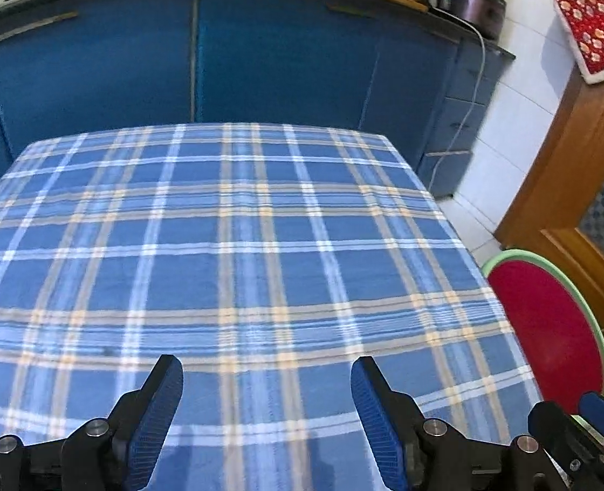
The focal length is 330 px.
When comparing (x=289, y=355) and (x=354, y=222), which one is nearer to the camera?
(x=289, y=355)

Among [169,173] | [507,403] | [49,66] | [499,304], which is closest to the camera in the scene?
[507,403]

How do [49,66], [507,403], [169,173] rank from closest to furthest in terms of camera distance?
[507,403], [169,173], [49,66]

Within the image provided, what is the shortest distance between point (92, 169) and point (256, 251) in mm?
238

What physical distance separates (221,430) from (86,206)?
0.841ft

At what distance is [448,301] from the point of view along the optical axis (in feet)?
0.87

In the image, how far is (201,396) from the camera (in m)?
0.18

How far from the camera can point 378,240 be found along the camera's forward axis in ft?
1.01

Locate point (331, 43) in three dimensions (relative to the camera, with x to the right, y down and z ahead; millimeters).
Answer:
(77, -462, 658)

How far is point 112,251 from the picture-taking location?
9.77 inches

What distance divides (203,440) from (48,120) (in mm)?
585

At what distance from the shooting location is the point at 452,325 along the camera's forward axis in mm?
247

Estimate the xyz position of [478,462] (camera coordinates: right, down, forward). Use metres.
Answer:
(0.046, 0.051, 0.060)

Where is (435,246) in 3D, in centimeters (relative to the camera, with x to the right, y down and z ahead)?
(13.5, -0.1, 31.8)

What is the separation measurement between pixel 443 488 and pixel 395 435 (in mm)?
21

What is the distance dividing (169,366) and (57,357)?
0.15 metres

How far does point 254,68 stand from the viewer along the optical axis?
61.0 cm

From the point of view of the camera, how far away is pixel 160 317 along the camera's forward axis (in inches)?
8.37

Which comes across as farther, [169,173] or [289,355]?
[169,173]

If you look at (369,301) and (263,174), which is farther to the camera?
(263,174)

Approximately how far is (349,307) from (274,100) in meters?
0.59

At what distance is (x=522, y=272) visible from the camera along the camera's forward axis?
391mm

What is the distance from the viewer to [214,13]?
1.592ft
